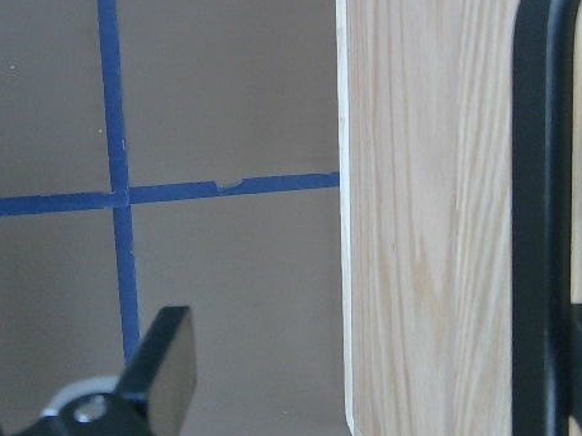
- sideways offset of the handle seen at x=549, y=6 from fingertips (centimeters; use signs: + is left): -3.8
